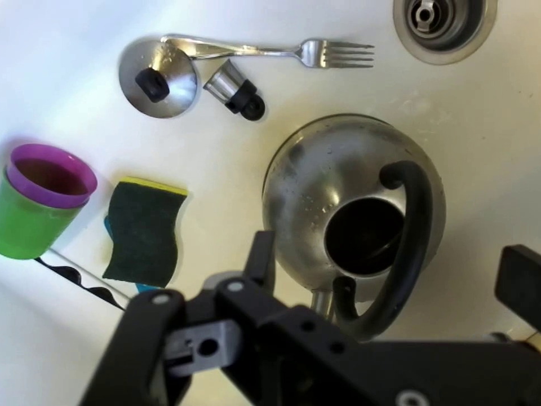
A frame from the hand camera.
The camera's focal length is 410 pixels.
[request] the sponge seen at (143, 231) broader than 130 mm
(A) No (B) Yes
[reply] (A)
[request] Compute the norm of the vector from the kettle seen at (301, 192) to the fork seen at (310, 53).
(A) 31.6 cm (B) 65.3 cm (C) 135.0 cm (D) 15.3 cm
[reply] (D)
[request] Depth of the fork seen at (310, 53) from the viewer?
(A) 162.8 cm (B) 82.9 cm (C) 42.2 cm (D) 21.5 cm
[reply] (C)
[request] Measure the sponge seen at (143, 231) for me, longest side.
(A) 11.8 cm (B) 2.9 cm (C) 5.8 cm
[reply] (A)
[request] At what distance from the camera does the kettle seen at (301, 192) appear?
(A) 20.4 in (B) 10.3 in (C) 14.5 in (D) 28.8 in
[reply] (C)
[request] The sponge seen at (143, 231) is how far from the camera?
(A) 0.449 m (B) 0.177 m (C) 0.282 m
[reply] (A)
